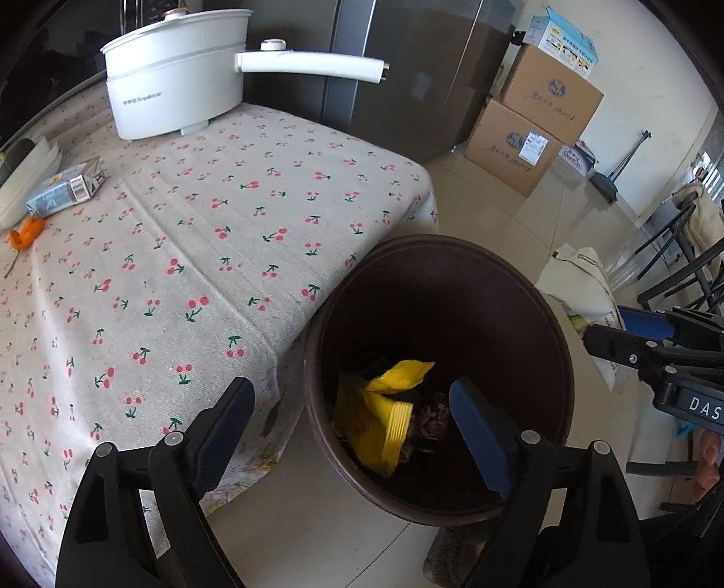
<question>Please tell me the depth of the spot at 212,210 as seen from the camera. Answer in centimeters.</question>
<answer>19.2 centimeters</answer>
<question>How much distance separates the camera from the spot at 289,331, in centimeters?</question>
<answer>15.8 centimeters</answer>
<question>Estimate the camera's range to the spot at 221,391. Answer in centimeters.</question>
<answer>12.9 centimeters</answer>
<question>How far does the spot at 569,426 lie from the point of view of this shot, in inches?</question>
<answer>7.0 inches</answer>
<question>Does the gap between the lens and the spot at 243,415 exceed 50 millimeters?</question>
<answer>Yes</answer>
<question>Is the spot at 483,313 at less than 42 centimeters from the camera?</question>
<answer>Yes</answer>
